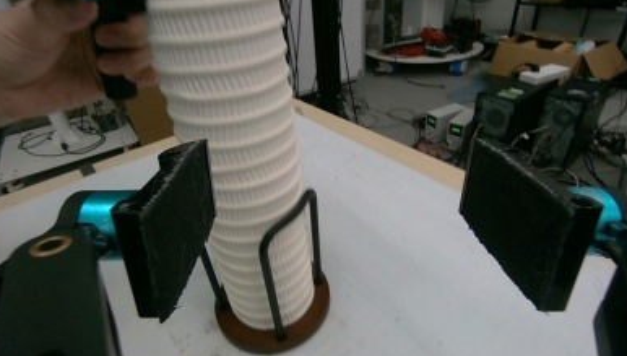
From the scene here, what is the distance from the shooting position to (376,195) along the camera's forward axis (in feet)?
1.515

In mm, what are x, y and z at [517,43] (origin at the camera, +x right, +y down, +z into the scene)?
(1401, -926, 2428)

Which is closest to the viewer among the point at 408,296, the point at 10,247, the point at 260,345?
the point at 260,345

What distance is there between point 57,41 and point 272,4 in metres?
0.143

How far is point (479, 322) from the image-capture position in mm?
300

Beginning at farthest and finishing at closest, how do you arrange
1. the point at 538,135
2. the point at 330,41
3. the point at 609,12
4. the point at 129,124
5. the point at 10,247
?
1. the point at 609,12
2. the point at 129,124
3. the point at 538,135
4. the point at 330,41
5. the point at 10,247

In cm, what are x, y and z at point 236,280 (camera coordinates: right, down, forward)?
(-5.9, 7.8, 26.7)

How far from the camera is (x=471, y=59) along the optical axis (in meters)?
2.941

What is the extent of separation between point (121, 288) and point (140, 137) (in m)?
1.747

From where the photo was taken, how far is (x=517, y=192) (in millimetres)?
84

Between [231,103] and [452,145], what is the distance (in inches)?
68.71

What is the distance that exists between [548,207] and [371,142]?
0.550 metres

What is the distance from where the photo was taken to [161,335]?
1.021ft

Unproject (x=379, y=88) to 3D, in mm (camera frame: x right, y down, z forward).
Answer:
(484, -657, 2609)

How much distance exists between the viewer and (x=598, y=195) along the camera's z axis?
0.079m

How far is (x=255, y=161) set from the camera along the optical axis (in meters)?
0.212

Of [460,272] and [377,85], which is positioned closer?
[460,272]

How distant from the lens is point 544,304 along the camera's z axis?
7.6 centimetres

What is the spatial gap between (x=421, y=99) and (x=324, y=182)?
2057 millimetres

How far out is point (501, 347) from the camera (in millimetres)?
281

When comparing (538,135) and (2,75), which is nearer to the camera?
(2,75)

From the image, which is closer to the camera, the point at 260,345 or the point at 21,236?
the point at 260,345

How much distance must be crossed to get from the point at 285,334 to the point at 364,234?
15.4 cm
